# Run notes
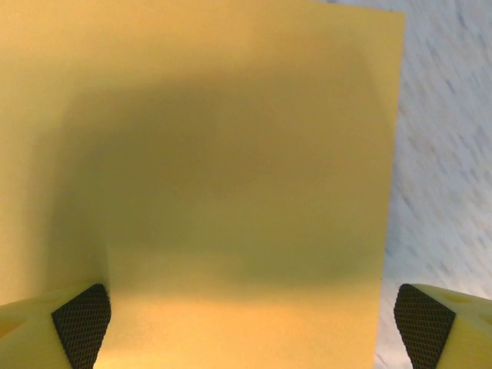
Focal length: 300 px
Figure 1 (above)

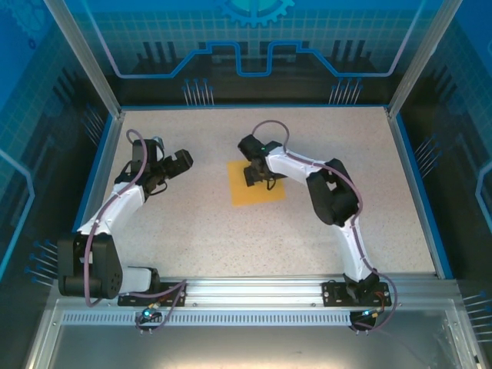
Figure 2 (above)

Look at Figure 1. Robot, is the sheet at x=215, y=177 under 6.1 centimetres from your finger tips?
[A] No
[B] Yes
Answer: [B] Yes
